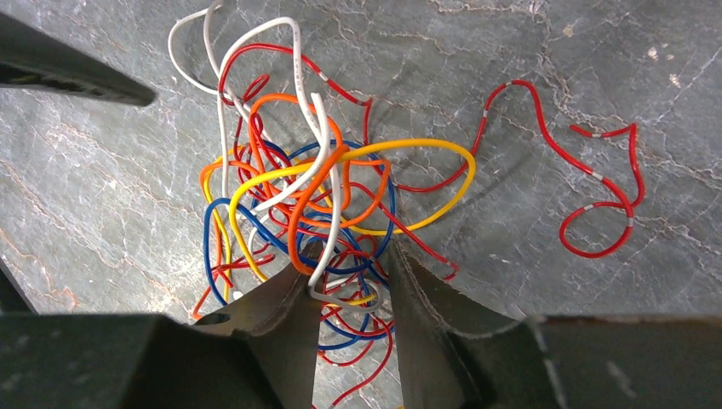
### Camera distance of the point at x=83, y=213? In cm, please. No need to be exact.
~22 cm

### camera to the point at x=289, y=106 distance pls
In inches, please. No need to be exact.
~6 in

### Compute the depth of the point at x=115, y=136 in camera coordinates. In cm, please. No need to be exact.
~20 cm

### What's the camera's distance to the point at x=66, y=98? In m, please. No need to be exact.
~0.21 m

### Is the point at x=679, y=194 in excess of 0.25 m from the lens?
no

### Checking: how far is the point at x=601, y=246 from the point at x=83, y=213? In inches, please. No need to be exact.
~10 in

